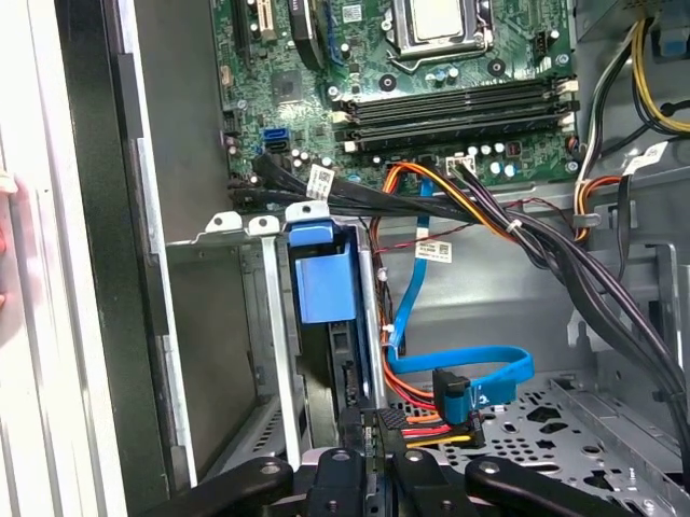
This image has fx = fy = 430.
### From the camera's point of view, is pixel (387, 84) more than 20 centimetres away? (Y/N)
Y

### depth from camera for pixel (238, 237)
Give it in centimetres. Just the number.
18.9

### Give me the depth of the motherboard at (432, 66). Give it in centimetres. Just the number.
29.6

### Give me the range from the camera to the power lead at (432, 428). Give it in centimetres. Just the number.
16.7

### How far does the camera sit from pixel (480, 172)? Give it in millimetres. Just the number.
296

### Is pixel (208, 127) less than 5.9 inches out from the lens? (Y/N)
N

